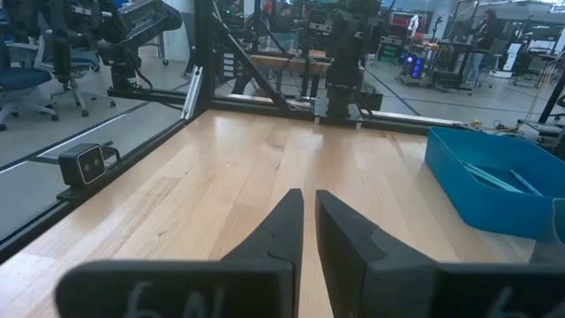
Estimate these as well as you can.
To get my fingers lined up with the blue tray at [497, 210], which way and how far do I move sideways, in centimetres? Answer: right: 27.0 centimetres
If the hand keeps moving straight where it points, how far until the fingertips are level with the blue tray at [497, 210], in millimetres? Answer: around 226 millimetres
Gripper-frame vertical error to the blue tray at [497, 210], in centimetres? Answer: down: 14.0 centimetres
